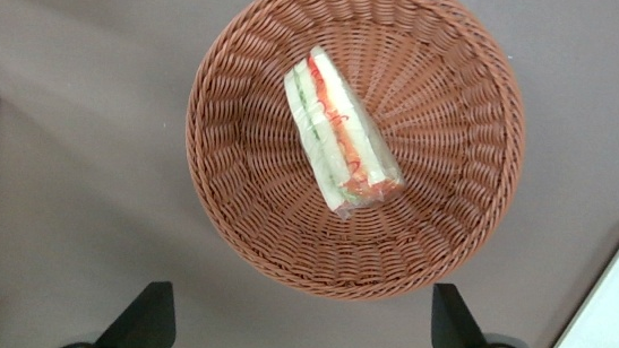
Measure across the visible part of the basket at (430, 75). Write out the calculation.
Physical size ≈ 29.1 cm
Edges: (187, 134), (523, 134)
Size in the image = 523 - 187 = 336 px
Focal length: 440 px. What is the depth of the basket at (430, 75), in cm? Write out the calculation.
Depth = focal length * physical size / size in the image = 440 * 29.1 / 336 = 38.1 cm
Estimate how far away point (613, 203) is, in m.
0.433
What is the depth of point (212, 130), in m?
0.400
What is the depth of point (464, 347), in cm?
11.2
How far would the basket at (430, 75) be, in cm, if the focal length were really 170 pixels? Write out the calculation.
Depth = focal length * physical size / size in the image = 170 * 29.1 / 336 = 14.7 cm
